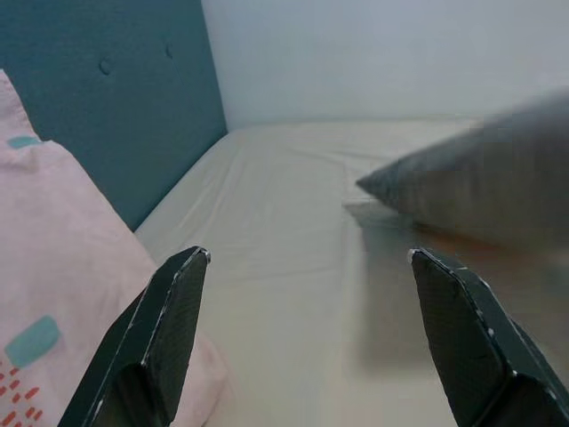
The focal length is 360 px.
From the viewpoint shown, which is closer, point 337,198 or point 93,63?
point 93,63

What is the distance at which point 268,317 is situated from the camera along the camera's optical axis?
0.437 metres

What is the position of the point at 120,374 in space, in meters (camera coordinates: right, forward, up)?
(-0.029, 0.064, -0.029)

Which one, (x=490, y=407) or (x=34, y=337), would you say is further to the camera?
(x=34, y=337)

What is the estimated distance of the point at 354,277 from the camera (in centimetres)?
47.3

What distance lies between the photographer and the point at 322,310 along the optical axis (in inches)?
17.07

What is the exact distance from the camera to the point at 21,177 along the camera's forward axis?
11.58 inches

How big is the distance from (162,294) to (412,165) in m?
0.417

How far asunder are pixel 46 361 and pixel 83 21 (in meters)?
0.495

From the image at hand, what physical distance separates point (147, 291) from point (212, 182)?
28.18 inches

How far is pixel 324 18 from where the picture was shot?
2.737ft

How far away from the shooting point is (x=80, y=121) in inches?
20.65

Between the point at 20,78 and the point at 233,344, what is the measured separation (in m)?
0.408

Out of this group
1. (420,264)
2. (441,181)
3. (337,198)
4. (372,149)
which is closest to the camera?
(420,264)

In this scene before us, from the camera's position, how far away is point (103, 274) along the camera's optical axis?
30.5 cm

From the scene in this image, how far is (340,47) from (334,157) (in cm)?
28.4

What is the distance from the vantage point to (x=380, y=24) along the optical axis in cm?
82.2

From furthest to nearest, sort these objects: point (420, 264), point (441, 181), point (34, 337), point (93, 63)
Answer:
1. point (93, 63)
2. point (441, 181)
3. point (34, 337)
4. point (420, 264)

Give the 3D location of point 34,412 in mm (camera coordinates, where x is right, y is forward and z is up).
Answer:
(-153, 219, -121)

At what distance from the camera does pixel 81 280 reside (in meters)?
0.285

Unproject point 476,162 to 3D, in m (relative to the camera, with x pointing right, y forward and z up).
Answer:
(0.192, 0.362, 0.051)
